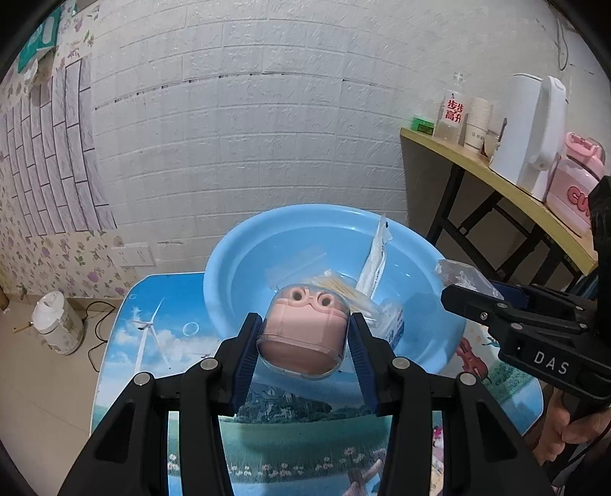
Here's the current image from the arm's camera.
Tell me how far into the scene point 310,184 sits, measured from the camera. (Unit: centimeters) Approximately 64.1 centimeters.
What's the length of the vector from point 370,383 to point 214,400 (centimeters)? 5.2 centimeters or so.
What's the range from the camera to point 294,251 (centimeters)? Roughly 31.4 centimeters from the viewpoint.
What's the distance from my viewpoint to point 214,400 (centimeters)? Roughly 6.0 centimeters.
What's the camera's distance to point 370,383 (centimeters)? It's about 7.1 centimeters away.
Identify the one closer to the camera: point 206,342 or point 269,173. Point 206,342.
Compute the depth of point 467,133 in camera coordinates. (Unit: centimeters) Roughly 50.6 centimeters.
